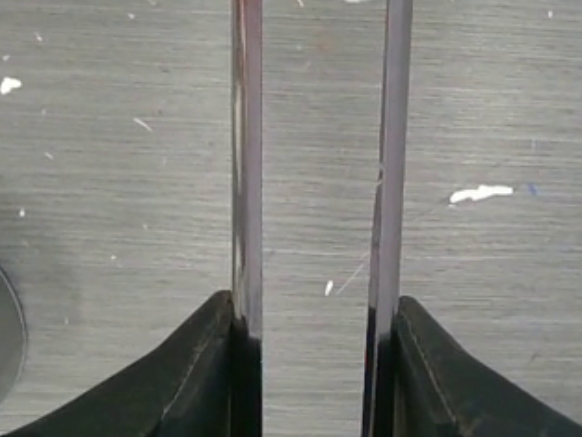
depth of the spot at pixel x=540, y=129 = 35.6 cm
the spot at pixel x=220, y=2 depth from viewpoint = 34.1 cm
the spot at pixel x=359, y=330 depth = 38.7 cm
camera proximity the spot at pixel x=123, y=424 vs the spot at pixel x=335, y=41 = the spot at pixel x=123, y=424
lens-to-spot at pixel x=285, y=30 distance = 34.4 cm
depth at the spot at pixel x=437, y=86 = 35.1 cm
